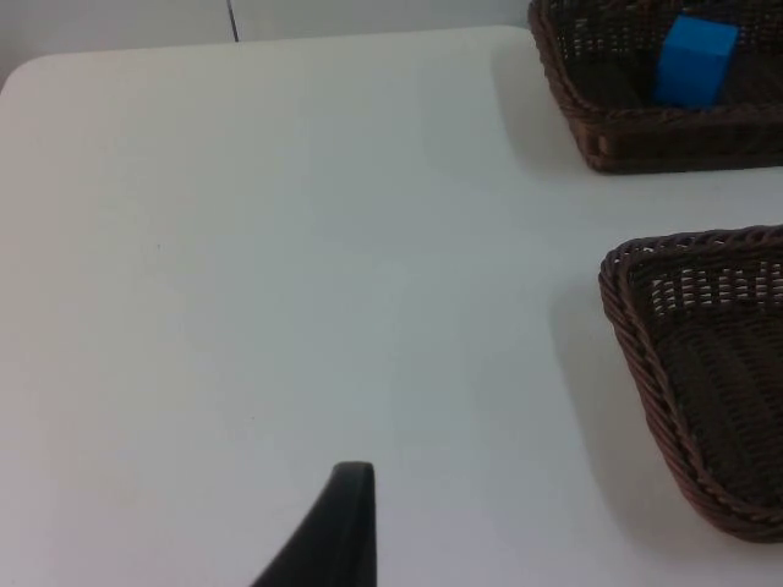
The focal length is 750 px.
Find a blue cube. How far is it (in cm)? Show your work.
Pixel: (695, 60)
Edge pixels: (661, 53), (726, 73)
Apparent size = sqrt((726 - 661)**2 + (73 - 53)**2) = 68 px
Real size ~ 5.0 cm
Depth = focal length * real size / apparent size = 750 * 5.0 / 68 = 55.1 cm
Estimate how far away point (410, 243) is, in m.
0.553
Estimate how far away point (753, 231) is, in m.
0.464
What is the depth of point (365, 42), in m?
0.732
